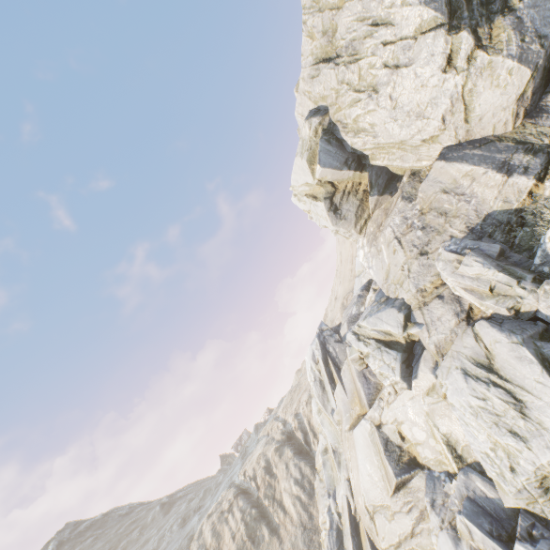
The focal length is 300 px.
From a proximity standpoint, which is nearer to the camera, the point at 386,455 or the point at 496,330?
the point at 496,330

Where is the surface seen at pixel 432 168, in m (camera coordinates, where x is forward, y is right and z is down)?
(16.22, 8.61, -5.81)

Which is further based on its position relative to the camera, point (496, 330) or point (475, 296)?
point (475, 296)

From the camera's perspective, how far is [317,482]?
25150 millimetres

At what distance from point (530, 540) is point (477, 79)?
58.1 ft

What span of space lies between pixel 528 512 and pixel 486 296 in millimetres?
7498

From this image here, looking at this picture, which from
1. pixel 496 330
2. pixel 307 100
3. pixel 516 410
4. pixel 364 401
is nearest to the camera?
pixel 516 410

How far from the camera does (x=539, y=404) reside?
924cm

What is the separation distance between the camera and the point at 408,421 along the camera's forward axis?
1555 centimetres

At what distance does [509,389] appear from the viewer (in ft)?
33.8

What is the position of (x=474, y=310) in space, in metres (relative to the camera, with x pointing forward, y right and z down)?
(13.16, 8.89, 1.56)

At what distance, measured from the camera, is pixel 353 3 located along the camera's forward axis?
15.8 m

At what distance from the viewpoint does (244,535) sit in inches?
1107

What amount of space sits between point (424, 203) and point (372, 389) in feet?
38.3

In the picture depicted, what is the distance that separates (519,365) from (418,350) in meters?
6.06

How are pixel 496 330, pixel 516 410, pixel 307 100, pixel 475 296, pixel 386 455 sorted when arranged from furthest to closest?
pixel 307 100
pixel 386 455
pixel 475 296
pixel 496 330
pixel 516 410

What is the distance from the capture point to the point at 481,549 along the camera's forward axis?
421 inches

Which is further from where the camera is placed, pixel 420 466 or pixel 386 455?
pixel 386 455

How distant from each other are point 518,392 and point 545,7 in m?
14.7

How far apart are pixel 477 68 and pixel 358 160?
849cm

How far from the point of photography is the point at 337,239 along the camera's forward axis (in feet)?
247

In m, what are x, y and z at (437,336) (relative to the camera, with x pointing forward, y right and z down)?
(14.42, 7.94, 2.98)

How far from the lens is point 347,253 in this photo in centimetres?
5888
